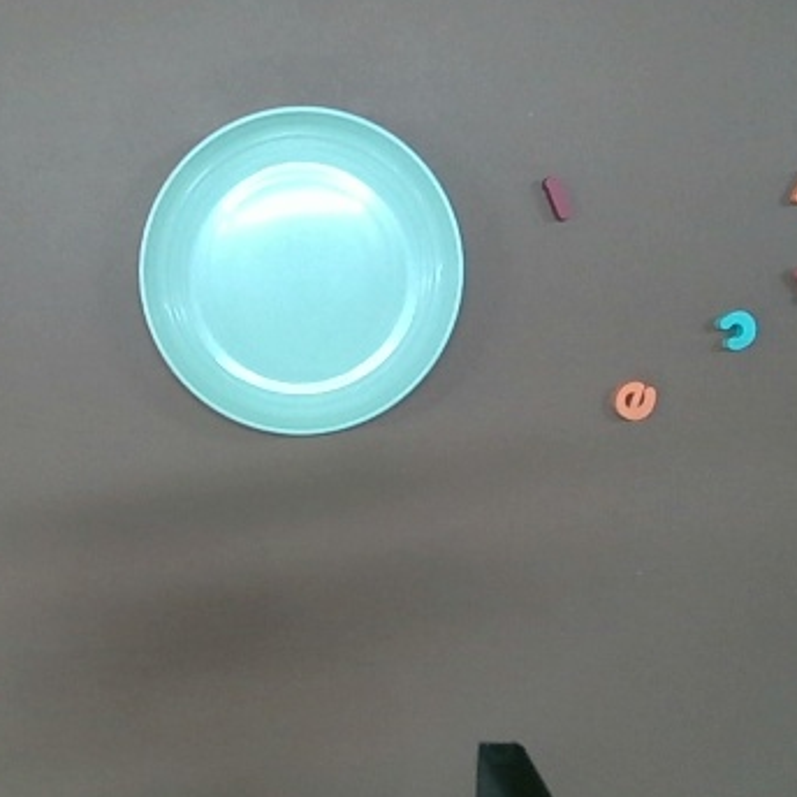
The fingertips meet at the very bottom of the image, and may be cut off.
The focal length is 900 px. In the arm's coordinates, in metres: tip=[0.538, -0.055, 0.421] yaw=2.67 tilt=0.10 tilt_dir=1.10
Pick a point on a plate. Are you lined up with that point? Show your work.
Plate: at (302, 256)
Where the gripper would land: (255, 401)
Error right in the image ≈ 0.031 m
Error up in the image ≈ 0.090 m
Image right, in the arm's axes = (cos(yaw), sin(yaw)) = (cos(2.67), sin(2.67)) = (-0.891, 0.454)
Image up, in the arm's axes = (-sin(yaw), cos(yaw)) = (-0.454, -0.891)
Move = error right × image right + error up × image up = 0.031 × (-0.891, 0.454) + 0.090 × (-0.454, -0.891) = (-0.068, -0.066) m
Target = tip + move = (0.538, -0.055) + (-0.068, -0.066) = (0.470, -0.121) m
Distance to move = √((-0.068)² + (-0.066)²) = 0.095 m
Lined up (within 0.02 m)? 0.095 ≥ 0.02, so no
